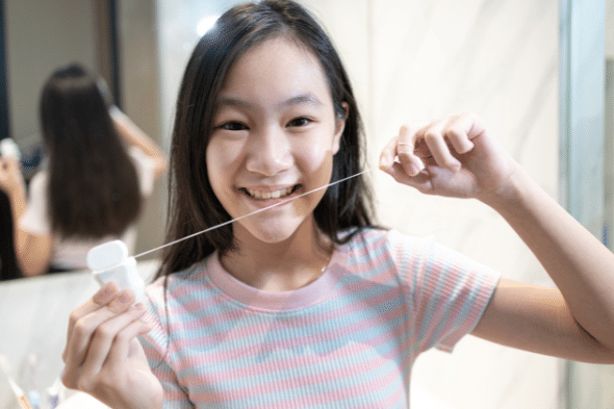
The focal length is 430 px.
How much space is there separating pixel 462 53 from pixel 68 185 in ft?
2.96

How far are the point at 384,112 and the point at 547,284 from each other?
2.19 feet

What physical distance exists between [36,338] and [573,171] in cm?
115

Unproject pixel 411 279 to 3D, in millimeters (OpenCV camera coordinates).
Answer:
(132, 94, 544)

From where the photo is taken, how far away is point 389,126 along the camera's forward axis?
1054 millimetres

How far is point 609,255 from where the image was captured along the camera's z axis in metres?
0.44

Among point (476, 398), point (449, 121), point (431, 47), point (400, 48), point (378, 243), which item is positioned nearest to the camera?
point (449, 121)

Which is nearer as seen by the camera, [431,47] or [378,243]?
[378,243]

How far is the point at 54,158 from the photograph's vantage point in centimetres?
100

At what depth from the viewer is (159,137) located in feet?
3.63

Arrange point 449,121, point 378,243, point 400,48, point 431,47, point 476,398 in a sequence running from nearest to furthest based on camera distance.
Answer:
point 449,121, point 378,243, point 476,398, point 431,47, point 400,48

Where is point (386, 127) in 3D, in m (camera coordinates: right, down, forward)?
(0.20, -0.19, 1.07)

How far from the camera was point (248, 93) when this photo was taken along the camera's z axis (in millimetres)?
449

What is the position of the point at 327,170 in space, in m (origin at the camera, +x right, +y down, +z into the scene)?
(0.02, -0.04, 0.51)

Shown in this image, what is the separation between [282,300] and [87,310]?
219mm

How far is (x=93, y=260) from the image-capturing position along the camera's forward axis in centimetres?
37

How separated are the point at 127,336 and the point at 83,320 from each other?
38mm

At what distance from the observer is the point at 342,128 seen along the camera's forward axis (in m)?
0.56

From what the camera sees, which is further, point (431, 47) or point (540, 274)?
point (431, 47)

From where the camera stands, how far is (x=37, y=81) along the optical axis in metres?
0.97

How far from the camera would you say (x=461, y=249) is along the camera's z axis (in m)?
0.72

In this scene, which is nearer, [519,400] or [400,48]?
[519,400]

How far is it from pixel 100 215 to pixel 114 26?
459 millimetres
